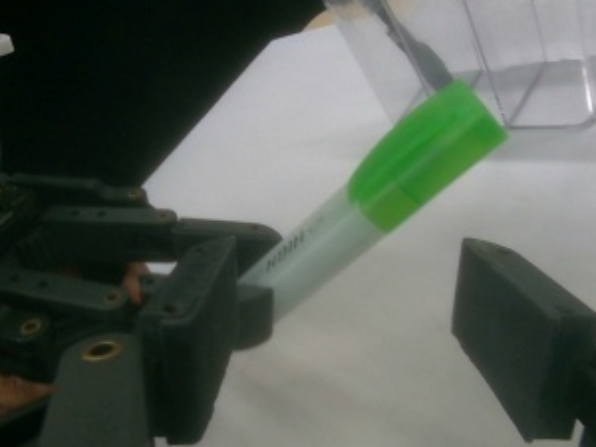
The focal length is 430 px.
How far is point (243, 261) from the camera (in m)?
0.16
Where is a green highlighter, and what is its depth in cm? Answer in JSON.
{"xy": [449, 132], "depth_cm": 10.8}
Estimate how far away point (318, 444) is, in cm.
18.7
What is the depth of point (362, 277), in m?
0.23
